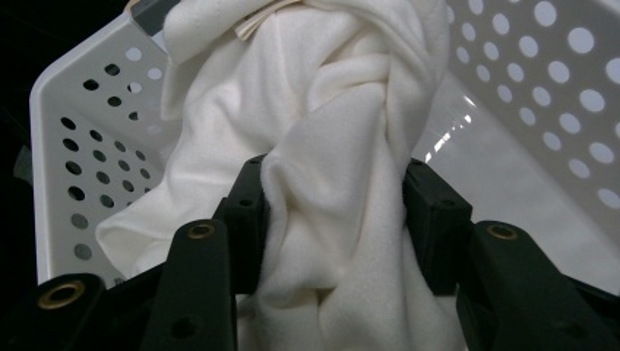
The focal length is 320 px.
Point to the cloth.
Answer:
[329, 110]

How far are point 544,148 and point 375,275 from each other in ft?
0.40

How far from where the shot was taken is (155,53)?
0.17 metres

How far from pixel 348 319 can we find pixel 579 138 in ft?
0.39

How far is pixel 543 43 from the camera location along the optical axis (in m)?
0.11

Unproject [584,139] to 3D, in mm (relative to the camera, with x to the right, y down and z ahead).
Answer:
(104, -14, 120)

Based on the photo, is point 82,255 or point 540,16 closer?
point 540,16

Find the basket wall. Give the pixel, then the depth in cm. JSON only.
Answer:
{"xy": [89, 146], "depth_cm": 16.9}

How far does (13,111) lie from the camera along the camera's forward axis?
0.92m

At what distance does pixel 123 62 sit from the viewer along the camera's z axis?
0.17 meters

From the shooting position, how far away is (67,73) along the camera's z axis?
0.533 ft

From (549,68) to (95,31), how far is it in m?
1.31

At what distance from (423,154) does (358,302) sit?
0.403 feet

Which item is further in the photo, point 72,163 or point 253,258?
point 72,163

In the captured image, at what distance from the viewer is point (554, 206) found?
0.480 ft

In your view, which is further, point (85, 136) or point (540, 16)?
point (85, 136)

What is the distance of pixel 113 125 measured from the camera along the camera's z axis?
0.19 m

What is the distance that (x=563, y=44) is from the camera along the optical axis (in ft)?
0.35

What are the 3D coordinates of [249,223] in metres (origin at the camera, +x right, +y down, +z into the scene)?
(-0.014, 0.011, 0.072)
